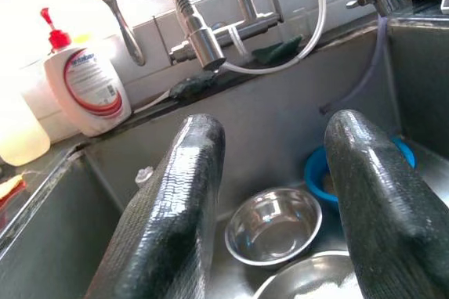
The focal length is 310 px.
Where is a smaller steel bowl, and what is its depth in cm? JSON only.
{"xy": [276, 225], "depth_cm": 46.5}
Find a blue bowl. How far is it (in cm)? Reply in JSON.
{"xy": [316, 167], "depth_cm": 51.0}
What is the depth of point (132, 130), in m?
0.469
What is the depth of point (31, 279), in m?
0.285
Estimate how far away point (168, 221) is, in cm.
5.6
